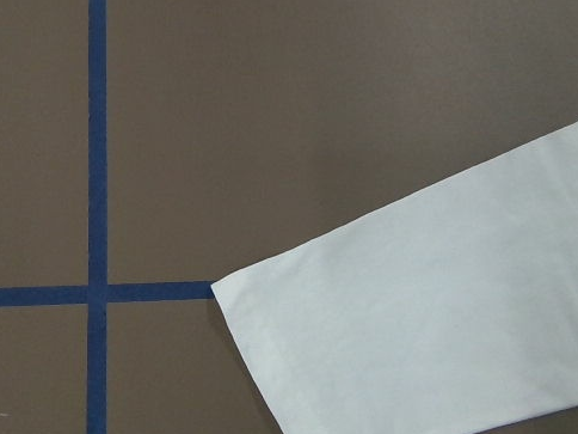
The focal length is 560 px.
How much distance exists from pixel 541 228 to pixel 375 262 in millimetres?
115

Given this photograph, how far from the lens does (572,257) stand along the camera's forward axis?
0.36m

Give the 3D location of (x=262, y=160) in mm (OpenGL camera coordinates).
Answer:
(-16, 33, -330)

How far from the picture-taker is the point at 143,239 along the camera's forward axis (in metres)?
0.30

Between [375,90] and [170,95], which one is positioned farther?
[375,90]

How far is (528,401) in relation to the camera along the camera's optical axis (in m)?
0.34

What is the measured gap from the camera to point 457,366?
0.33 metres

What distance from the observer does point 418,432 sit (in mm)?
317

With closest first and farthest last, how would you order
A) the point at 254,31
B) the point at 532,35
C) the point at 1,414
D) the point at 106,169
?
1. the point at 1,414
2. the point at 106,169
3. the point at 254,31
4. the point at 532,35

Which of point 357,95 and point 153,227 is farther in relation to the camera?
point 357,95

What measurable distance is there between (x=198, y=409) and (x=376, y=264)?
131 mm

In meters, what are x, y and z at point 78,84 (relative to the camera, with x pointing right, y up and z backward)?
(-0.121, 0.076, -0.314)

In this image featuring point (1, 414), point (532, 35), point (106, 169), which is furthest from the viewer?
point (532, 35)

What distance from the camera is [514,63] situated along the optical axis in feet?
1.26

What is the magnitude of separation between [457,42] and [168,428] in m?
0.30

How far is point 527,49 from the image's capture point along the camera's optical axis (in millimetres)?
391

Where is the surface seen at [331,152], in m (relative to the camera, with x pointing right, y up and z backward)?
(0.026, 0.039, -0.341)

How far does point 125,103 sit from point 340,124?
129 millimetres

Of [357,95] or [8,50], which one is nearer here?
[8,50]

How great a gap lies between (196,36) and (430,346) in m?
0.23

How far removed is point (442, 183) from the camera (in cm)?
35.3

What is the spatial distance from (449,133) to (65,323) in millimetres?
258

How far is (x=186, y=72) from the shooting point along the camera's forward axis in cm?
33.1
